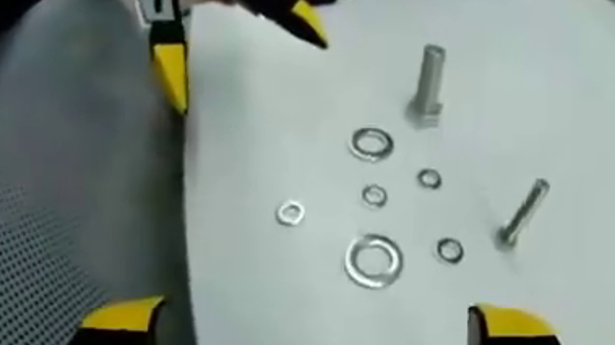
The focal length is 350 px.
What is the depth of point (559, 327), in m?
0.148
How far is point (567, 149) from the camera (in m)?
0.251
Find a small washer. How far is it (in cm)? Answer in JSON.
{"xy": [372, 144], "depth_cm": 26.7}
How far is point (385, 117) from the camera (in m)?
0.291
